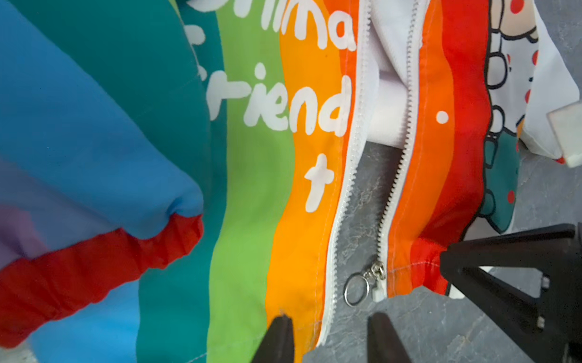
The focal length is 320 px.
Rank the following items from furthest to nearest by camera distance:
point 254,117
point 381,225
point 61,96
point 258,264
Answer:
1. point 381,225
2. point 258,264
3. point 254,117
4. point 61,96

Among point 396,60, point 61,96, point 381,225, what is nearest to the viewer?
point 61,96

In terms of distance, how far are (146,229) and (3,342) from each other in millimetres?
59

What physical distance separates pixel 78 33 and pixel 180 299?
0.364ft

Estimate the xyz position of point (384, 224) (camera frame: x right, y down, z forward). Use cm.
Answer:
(6.8, 2.8, 22.6)

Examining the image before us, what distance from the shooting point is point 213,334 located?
0.577 feet

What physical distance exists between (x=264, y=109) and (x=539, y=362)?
194mm

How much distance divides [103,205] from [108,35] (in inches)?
2.02

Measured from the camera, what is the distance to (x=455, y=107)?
21.1 cm

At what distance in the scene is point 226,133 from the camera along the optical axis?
14.8cm

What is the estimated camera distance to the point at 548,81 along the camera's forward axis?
0.309 m

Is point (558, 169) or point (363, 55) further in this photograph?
point (558, 169)

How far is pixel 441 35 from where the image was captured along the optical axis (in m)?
0.206

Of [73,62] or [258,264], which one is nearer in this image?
[73,62]

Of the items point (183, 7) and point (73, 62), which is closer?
point (73, 62)

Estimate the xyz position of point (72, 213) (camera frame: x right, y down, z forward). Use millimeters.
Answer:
(-72, 9, 117)

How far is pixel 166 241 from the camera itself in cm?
12.3

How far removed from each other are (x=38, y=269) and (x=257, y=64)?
106 mm

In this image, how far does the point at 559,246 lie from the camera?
16.0 centimetres

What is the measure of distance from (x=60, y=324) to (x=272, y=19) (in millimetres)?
143

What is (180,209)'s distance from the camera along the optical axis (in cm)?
12.1

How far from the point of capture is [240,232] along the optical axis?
0.539 ft

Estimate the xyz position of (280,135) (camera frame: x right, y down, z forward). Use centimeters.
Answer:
(-0.4, -2.2, 16.0)
